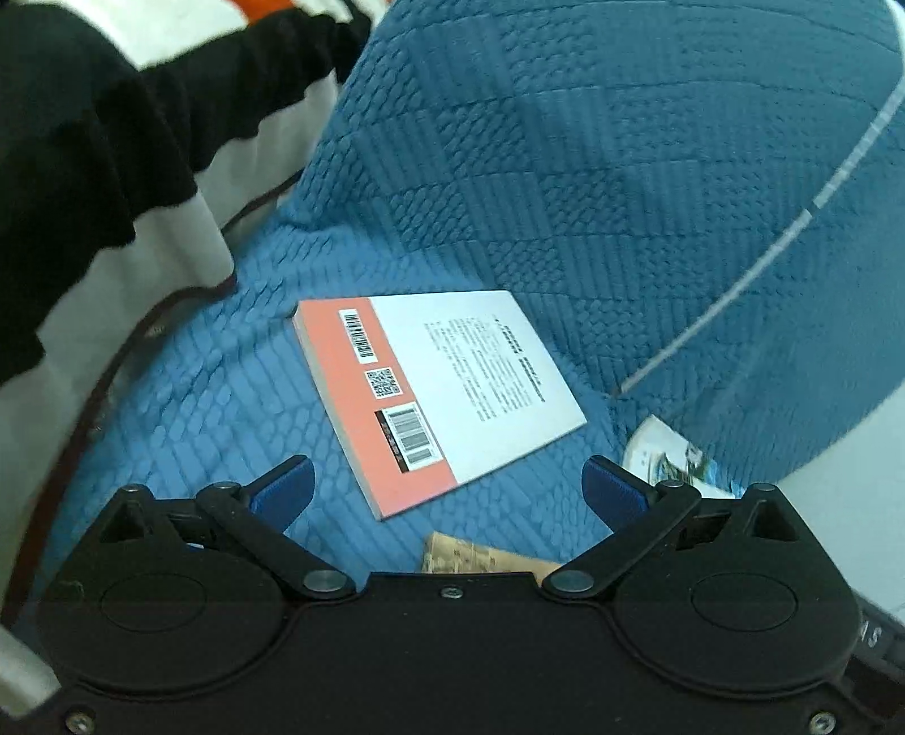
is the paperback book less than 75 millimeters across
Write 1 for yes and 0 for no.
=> 0
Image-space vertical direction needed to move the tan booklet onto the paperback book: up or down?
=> up
